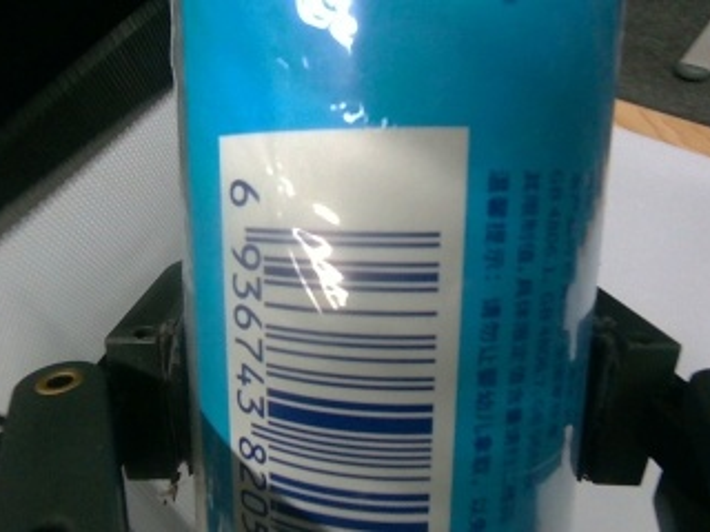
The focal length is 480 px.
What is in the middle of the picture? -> It is a rounded, shiny package with a printed barcode label.
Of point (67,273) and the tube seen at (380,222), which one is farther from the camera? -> Between point (67,273) and the tube seen at (380,222), the one that lies farther from the camera is point (67,273).
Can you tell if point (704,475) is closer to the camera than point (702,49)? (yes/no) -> yes
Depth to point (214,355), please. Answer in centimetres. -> Point (214,355) sits 6.0 cm from the camera.
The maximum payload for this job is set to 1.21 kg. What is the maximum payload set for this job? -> 1.21 kg
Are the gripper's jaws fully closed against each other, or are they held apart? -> The jaws are held apart, with an object between them.
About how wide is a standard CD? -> A standard CD is about 12 centimetres across.
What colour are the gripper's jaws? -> Black or very dark grey
